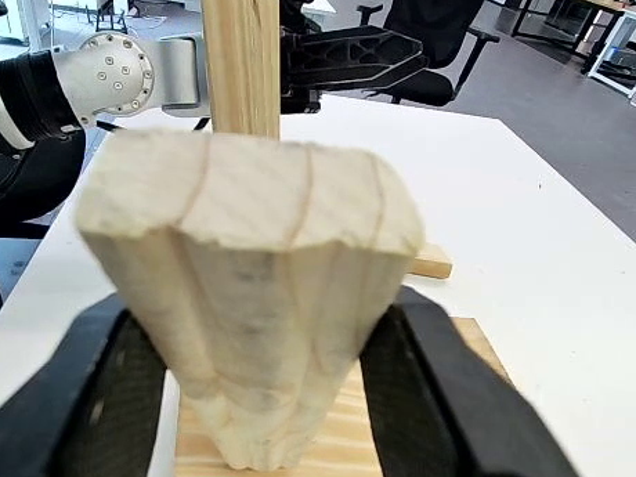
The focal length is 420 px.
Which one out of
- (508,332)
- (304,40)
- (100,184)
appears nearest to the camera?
(100,184)

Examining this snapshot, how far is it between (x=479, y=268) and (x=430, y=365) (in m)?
0.395

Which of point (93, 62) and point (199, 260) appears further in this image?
point (93, 62)

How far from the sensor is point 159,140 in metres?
0.065

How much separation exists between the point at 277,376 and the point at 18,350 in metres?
0.250

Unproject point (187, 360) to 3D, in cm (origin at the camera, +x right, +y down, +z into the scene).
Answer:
(-2.5, 2.3, 7.8)

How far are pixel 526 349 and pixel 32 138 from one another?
0.417 m

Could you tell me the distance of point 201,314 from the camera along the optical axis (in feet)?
0.220

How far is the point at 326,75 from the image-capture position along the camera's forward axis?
266 mm

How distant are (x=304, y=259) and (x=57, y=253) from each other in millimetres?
327

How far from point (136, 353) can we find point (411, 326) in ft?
0.156

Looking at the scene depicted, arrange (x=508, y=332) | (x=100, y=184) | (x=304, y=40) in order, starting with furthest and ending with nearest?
(x=508, y=332) → (x=304, y=40) → (x=100, y=184)

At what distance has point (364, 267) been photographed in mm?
64

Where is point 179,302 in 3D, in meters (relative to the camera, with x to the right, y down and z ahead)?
(-0.022, 0.010, 0.065)

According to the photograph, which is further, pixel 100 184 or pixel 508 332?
pixel 508 332

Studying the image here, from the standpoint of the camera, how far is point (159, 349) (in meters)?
0.076

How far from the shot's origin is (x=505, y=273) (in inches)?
17.12

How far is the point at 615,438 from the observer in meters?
0.312

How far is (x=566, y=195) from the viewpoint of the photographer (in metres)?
0.586

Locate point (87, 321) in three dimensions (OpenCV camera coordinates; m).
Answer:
(-0.039, 0.014, 0.068)

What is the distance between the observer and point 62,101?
0.922ft

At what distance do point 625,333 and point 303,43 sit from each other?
0.370m

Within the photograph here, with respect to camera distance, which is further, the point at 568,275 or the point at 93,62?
the point at 568,275
